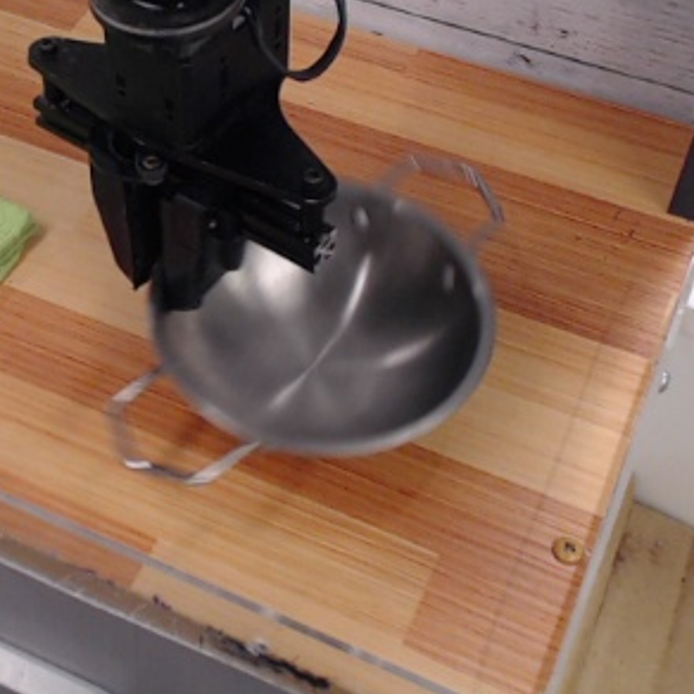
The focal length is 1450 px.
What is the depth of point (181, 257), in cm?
40.9
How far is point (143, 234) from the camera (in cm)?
43.0
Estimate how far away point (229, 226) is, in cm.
40.0
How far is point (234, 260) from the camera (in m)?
0.434
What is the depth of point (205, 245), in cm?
39.7
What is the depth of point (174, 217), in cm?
39.8
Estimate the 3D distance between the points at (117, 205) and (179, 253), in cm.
2.3
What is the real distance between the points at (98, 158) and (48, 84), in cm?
3.2
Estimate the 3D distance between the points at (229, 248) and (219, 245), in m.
0.027
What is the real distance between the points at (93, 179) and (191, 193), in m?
0.036
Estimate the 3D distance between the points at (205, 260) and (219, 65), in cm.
5.9
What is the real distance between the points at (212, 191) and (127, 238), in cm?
4.3
